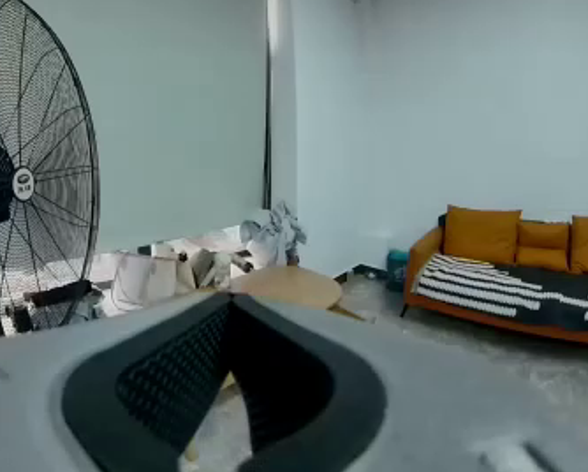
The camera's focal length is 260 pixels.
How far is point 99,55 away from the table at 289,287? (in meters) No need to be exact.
1.4
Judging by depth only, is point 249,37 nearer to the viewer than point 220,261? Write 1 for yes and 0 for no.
0
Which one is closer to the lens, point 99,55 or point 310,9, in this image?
point 99,55
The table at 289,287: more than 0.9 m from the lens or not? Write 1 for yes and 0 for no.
1
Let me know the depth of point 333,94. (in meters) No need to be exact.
1.8
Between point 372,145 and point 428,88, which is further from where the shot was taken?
point 372,145
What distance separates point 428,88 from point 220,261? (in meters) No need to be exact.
2.0
